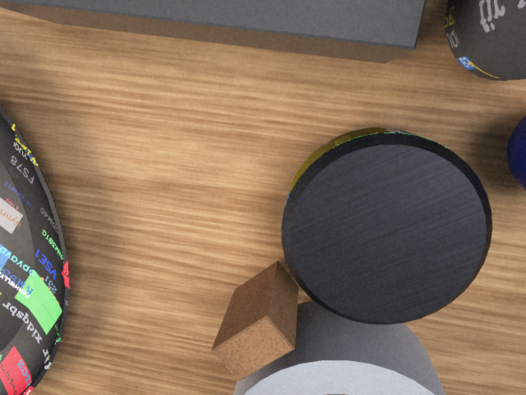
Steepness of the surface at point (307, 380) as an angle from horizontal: 0°
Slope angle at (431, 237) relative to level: 0°
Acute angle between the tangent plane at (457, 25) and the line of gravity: 0°
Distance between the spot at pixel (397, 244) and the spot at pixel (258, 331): 66mm
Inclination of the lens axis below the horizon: 73°
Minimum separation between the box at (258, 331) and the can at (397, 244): 11mm
